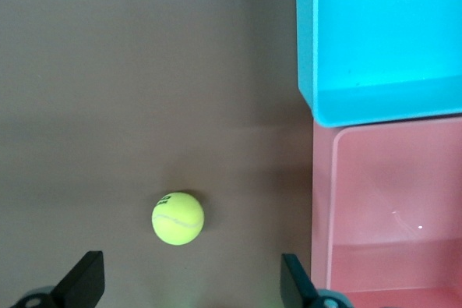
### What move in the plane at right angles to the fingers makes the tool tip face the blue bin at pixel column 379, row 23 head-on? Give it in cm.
right 19.6 / up 17.9

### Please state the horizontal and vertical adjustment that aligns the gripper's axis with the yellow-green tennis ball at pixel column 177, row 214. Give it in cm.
left 3.4 / down 4.6

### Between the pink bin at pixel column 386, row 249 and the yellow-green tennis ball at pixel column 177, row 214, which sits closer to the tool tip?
yellow-green tennis ball

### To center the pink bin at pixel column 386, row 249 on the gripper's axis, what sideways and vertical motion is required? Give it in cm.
right 26.7 / down 11.9

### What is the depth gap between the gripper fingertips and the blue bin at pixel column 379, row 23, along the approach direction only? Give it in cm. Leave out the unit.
18.8

